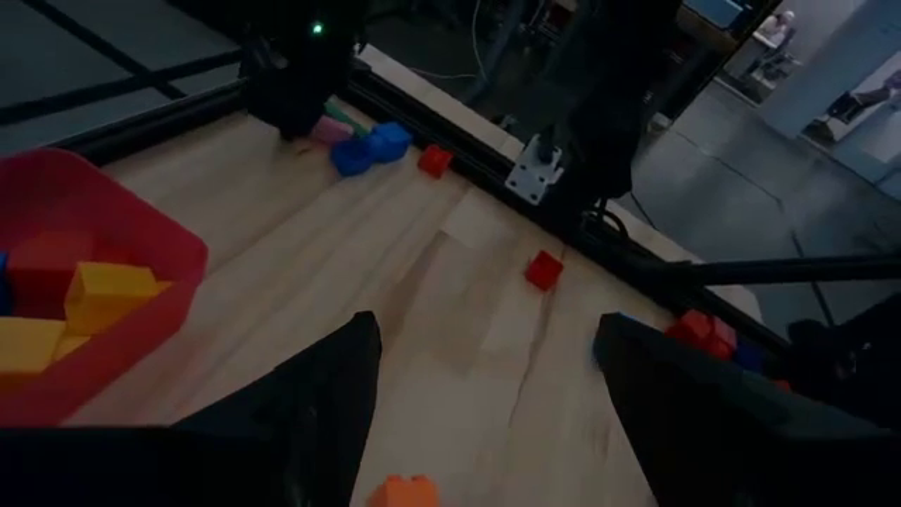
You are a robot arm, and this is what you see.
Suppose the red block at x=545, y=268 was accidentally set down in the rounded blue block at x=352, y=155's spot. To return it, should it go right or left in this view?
right
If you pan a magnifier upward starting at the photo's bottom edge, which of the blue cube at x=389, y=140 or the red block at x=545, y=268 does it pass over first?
the red block
